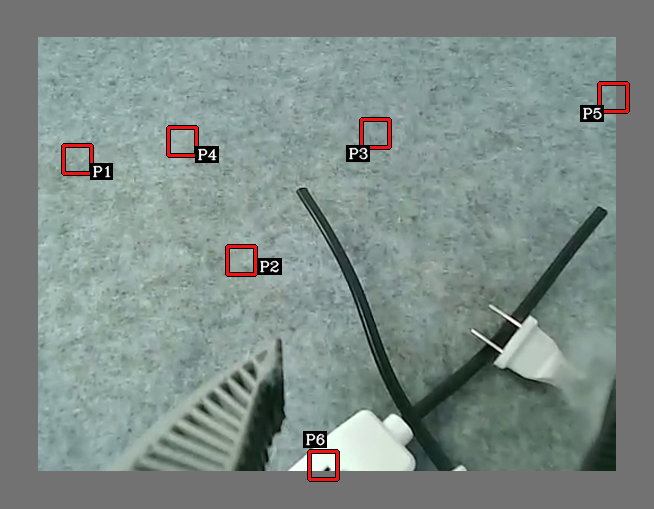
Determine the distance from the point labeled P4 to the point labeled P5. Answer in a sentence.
The distance from the point labeled P4 to the point labeled P5 is 9.2 inches.
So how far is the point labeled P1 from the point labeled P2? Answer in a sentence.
The straight-line distance between the point labeled P1 and the point labeled P2 is 4.4 inches.
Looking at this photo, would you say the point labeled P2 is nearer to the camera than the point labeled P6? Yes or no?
No.
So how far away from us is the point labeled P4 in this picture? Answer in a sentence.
Along the camera's viewing axis, the point labeled P4 is 10.9 inches out.
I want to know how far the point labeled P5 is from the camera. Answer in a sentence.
In camera coordinates, the point labeled P5 has a depth of 10.9 inches.
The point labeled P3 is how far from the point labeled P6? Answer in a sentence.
The point labeled P6 and the point labeled P3 are 6.7 inches apart.
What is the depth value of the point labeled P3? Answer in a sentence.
The point labeled P3 has a depth from the camera of 10.7 inches.
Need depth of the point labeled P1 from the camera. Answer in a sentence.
Seen from the camera, the point labeled P1 lies at a depth of 10.8 inches.
